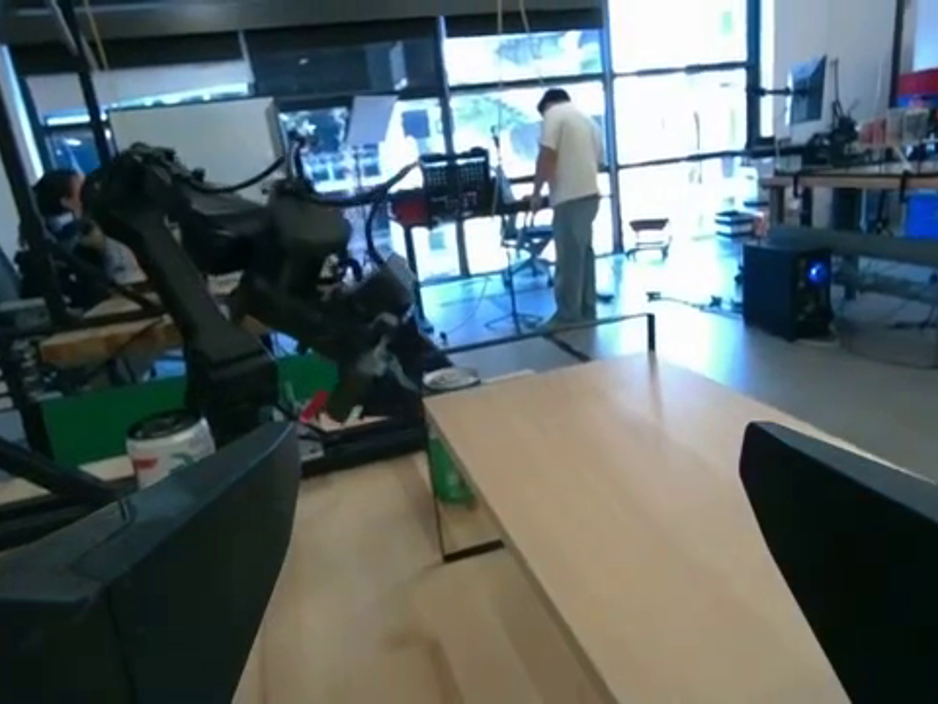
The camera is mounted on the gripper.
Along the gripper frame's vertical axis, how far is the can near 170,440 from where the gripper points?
Down 0.166 metres

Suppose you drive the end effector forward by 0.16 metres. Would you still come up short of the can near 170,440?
Yes

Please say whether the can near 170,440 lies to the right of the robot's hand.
No

